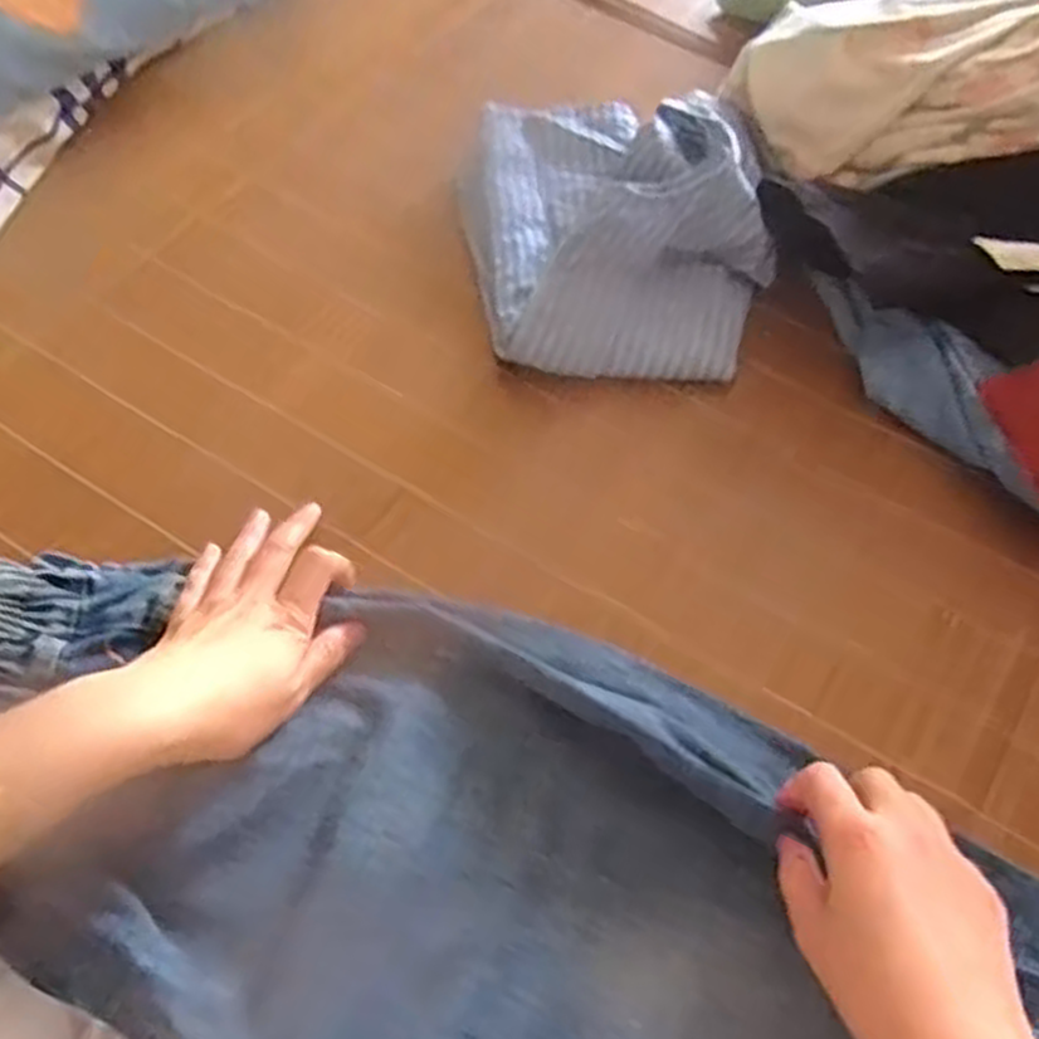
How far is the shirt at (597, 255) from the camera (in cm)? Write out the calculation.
Edge pixels: (464, 235), (769, 235)
Physical size ≈ 19.6 cm
Size in the image = 769 - 464 = 305 px
Focal length ≈ 970 px
Distance = focal length × physical size / size in the image = 970 × 19.6 / 305 = 62.3 cm
